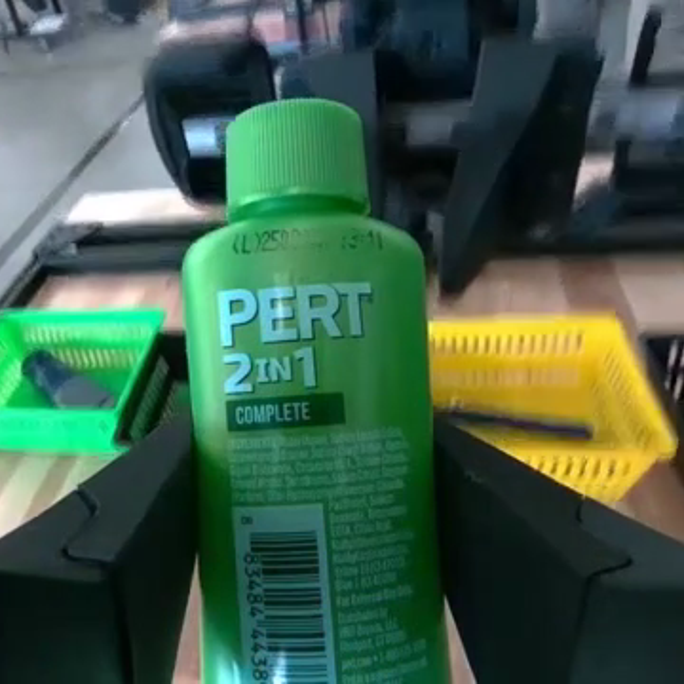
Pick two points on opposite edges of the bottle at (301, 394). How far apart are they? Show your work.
Physical span: about 3.4 cm
Edge pixels: (192, 400), (428, 388)
Apparent span = sqrt((428 - 192)^2 + (400 - 388)^2) = 236 px
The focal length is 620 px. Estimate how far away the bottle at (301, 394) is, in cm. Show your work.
Distance = focal length * physical span / apparent span = 620 * 3.4 / 236 = 8.9 cm
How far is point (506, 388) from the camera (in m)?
0.42
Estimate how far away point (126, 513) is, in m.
0.07
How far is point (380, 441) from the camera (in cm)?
8.2
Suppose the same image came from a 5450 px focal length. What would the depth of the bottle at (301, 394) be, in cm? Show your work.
Distance = focal length * physical span / apparent span = 5450 * 3.4 / 236 = 78.5 cm
